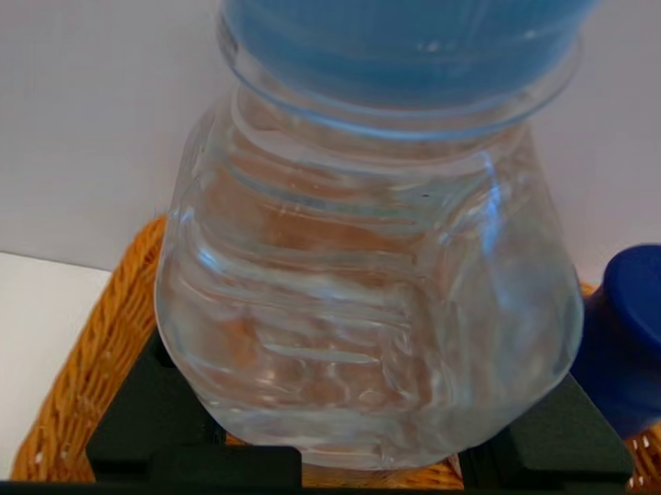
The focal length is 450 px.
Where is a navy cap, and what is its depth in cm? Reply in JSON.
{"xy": [659, 331], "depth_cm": 13.1}
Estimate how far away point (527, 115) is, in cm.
20.0
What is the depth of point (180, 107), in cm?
22.9
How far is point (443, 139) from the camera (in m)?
0.218
